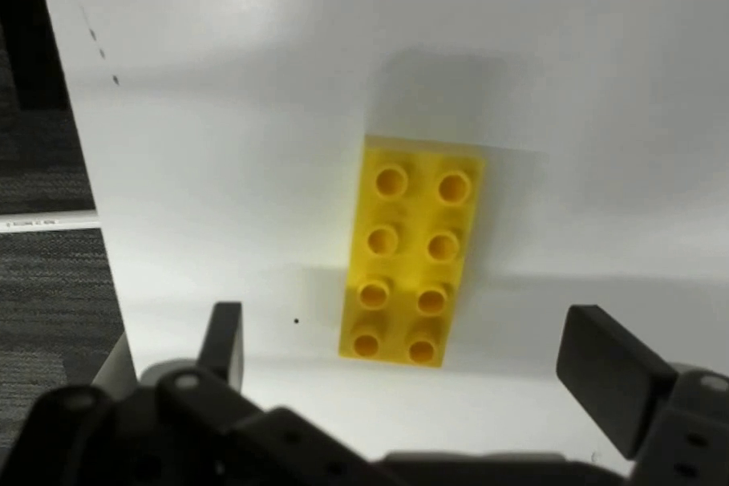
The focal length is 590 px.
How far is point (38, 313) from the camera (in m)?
1.186
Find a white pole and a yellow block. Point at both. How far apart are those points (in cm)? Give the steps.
White pole: at (77, 219), depth ≈ 106.8 cm
Yellow block: at (419, 175), depth ≈ 15.6 cm
Offset in the image plane ≈ 43.4 cm
Depth offset = 106.8 - 15.6 = 91.2 cm
Distance = √(offset in the image plane² + depth offset²) = √(43.4² + 91.2²) = 101.0 cm
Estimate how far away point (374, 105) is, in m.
0.168
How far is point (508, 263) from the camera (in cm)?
18.4
